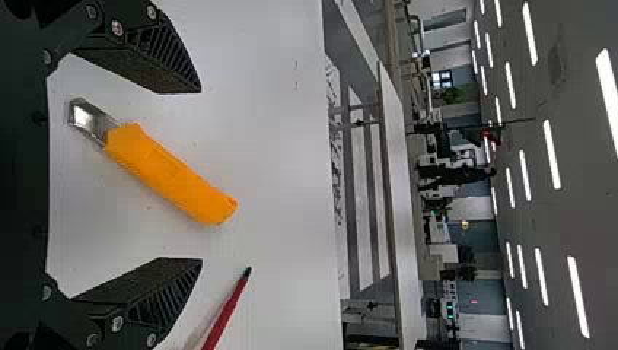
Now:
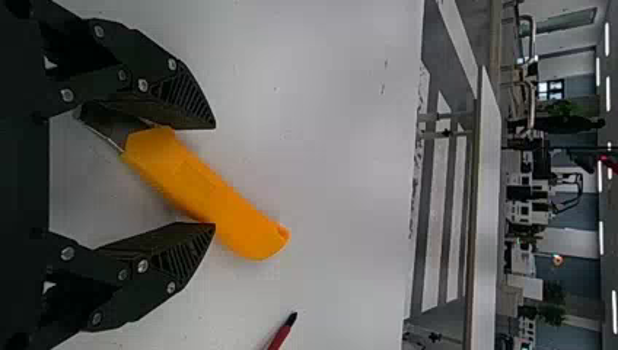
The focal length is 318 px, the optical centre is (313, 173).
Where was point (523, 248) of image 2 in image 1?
[438, 220]
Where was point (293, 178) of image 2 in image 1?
[233, 160]
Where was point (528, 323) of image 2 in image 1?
[450, 284]
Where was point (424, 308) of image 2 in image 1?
[362, 287]
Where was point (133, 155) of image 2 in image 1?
[113, 146]
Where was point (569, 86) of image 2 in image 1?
[455, 75]
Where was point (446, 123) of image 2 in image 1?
[358, 113]
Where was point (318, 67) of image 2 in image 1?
[241, 69]
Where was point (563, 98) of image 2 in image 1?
[452, 86]
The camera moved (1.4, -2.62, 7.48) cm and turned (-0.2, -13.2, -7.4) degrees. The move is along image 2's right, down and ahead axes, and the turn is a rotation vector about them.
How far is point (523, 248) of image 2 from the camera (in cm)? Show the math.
Same point in image 1: (438, 220)
Lens distortion: small
With the camera's turn undone = (438, 220) rotated by (0.2, 13.2, 7.4) degrees = (524, 248)
Shift in x = 524 - 523 = 1 px, too small to triangulate
Depth by eye ≈ 792.2 cm
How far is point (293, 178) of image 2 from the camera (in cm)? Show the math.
Same point in image 1: (233, 160)
Lens distortion: small
With the camera's turn undone = (233, 160) rotated by (0.2, 13.2, 7.4) degrees = (310, 154)
Shift in y = 154 - 178 = -24 px
Pixels from centre = 154 - 173 = -19 px
Depth = (focal length × move down - pixels from centre × move ahead) / shift = (318 × (-2.62) - (-19) × 7.48) / (-24) = (-833.16 - (-142.12)) / (-24) = -691.04 / (-24) = 28.8 cm
